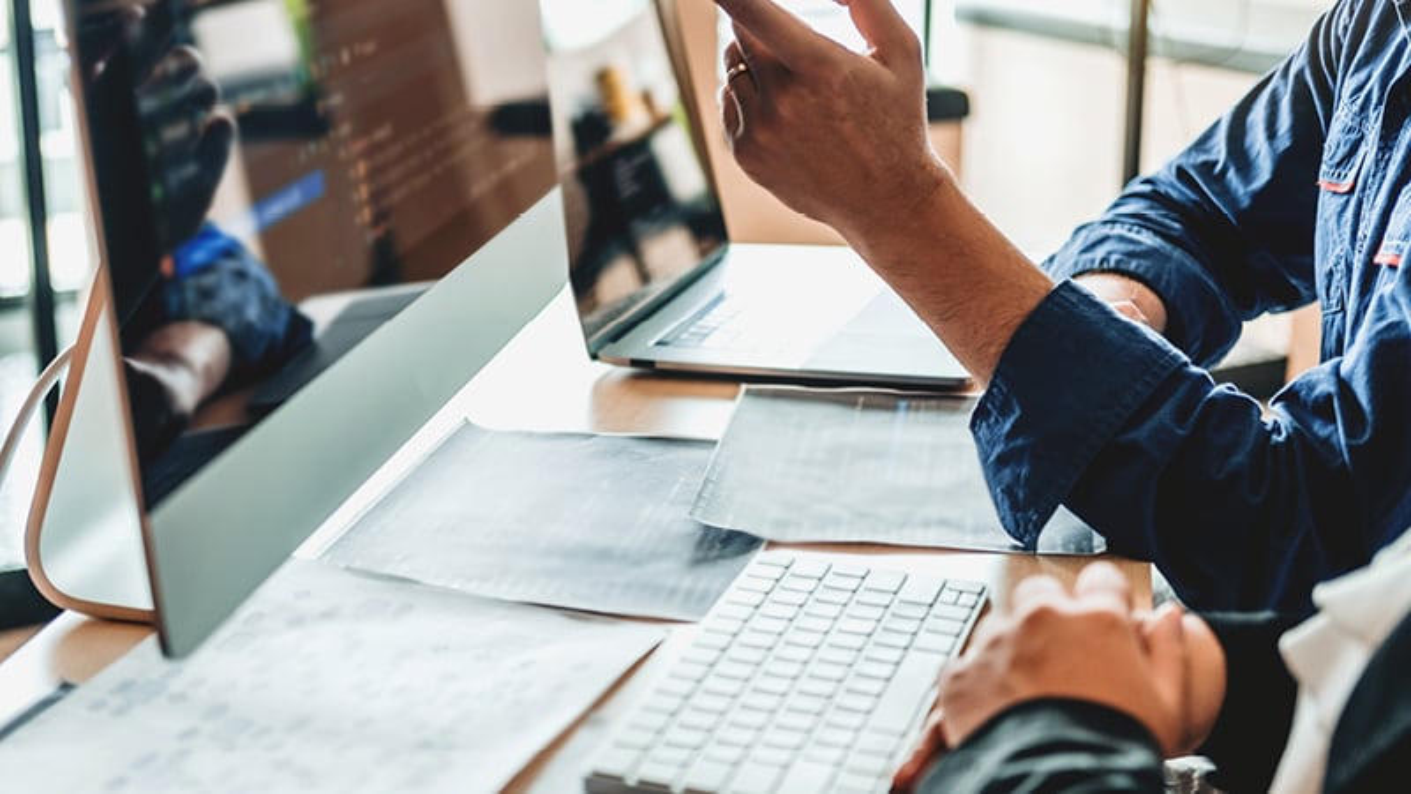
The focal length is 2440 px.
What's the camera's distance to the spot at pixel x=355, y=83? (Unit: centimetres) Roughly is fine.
128 cm
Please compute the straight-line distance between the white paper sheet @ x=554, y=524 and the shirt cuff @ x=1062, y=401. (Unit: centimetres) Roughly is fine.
30 cm
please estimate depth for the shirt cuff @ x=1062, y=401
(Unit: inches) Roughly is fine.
55 in
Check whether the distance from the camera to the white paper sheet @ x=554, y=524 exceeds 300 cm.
no
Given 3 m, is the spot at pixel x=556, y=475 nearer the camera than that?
yes
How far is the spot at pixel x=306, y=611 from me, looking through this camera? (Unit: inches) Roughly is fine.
52 in
